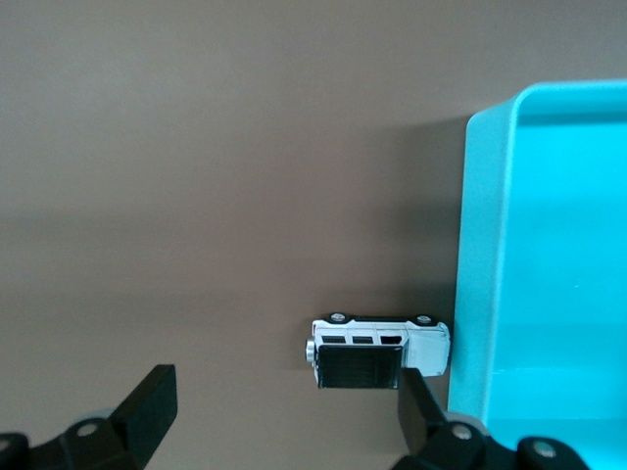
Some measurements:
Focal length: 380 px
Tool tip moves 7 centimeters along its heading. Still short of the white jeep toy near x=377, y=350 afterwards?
yep

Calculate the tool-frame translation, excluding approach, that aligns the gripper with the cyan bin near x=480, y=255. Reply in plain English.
In the gripper frame, pointing the fingers straight at the cyan bin near x=480, y=255 calls for a shift of 13 centimeters to the right and 3 centimeters up.

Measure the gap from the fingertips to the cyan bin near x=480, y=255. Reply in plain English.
18 centimeters from the fingertips.

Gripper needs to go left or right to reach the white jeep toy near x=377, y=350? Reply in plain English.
Easy: right.

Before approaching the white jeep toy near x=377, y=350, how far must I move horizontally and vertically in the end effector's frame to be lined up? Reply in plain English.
Go 6 centimeters to the right and 5 centimeters down.

